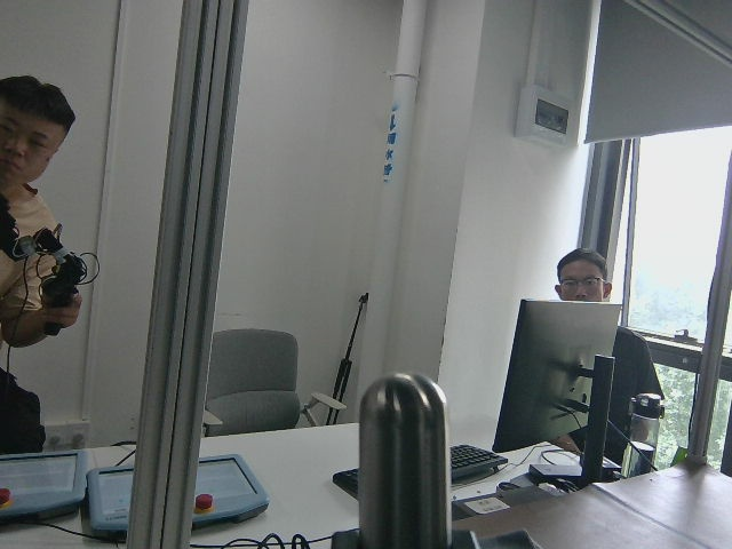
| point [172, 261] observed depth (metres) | 0.54 |
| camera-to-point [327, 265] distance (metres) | 2.90 |
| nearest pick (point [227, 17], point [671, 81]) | point [227, 17] |
